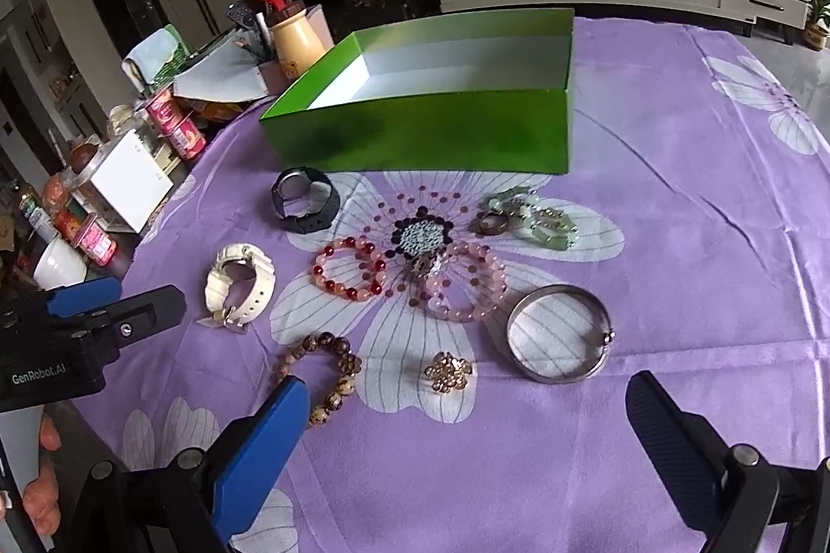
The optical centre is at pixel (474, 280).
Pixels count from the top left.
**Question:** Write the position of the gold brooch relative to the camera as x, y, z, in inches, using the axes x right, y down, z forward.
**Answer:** (-0.5, 2.1, 7.5)

